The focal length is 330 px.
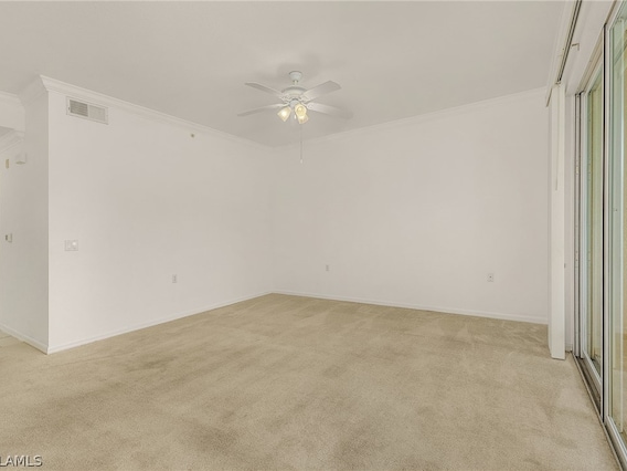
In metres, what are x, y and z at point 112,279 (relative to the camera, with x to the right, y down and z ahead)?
(-2.37, 0.51, 3.86)

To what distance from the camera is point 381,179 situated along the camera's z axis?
5048 mm

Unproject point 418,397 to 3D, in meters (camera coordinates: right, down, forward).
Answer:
(0.75, 1.14, 2.30)

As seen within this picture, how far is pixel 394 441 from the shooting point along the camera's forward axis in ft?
6.01

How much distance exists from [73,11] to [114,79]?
106 centimetres

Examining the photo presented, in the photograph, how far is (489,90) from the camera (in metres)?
3.77

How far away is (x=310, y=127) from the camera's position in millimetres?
5134

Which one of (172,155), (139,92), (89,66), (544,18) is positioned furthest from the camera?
(172,155)

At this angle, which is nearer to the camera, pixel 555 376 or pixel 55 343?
pixel 555 376

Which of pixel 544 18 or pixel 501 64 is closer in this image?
pixel 544 18

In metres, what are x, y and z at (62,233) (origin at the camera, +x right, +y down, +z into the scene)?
(-2.63, -0.02, 3.45)

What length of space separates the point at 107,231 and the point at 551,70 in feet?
16.0

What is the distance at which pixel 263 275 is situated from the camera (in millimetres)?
6069

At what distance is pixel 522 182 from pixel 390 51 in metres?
2.39

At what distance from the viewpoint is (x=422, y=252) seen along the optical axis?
4.70 m

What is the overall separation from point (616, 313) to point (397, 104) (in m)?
3.18

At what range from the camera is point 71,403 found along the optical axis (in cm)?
233

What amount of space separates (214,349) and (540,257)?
12.7 ft

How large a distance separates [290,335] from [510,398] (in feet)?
7.22

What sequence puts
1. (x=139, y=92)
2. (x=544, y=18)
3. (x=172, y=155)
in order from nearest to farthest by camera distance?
(x=544, y=18) → (x=139, y=92) → (x=172, y=155)

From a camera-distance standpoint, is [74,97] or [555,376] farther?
[74,97]

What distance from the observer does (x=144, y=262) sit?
420 centimetres

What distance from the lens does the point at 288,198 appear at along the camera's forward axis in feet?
20.0
